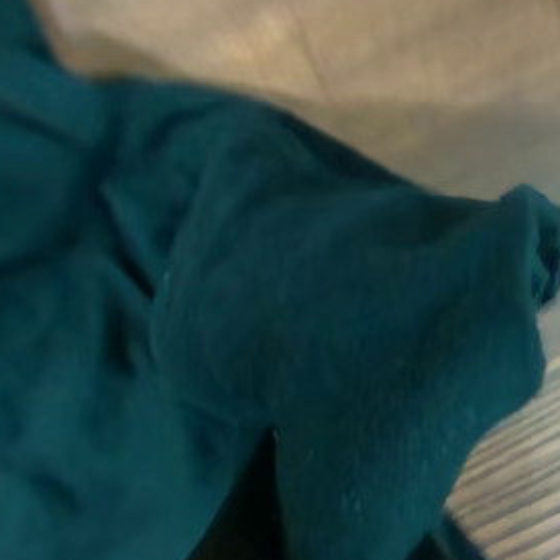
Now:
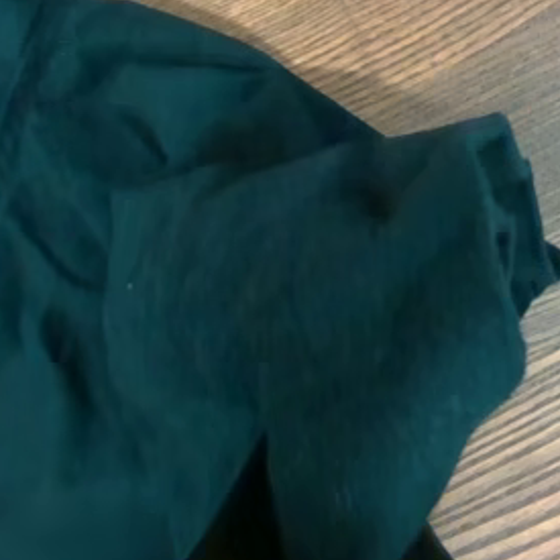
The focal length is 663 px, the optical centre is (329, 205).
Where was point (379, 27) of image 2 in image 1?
[358, 111]
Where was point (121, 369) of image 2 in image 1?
[138, 395]
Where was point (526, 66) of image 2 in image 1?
[478, 143]
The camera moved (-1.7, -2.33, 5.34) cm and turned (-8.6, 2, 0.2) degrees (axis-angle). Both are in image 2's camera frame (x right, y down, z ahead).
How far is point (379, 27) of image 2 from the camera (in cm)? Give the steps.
Same point in image 1: (358, 111)
Lens distortion: small
Without the rotation = (358, 111) rotated by (8.6, -2, -0.2) degrees = (335, 7)
Disparity in x = 335 − 379 = -44 px
Pixels from centre = 335 − 329 = 6 px
Depth = (focal length × move right − pixels from centre × move ahead) / disparity = (663 × (-1.7) − 6 × 5.34) / (-44) = (-1127.1 − 32.04) / (-44) = -1159.14 / (-44) = 26.3 cm
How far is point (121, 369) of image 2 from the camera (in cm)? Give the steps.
Same point in image 1: (138, 395)
Lens distortion: small
Without the rotation = (138, 395) rotated by (8.6, -2, -0.2) degrees = (119, 293)
Disparity in y = 293 − 369 = -76 px
Pixels from centre = 293 − 205 = 88 px
Depth = (focal length × move down − pixels from centre × move ahead) / disparity = (663 × (-2.33) − 88 × 5.34) / (-76) = (-1544.79 − 469.92) / (-76) = -2014.71 / (-76) = 26.5 cm
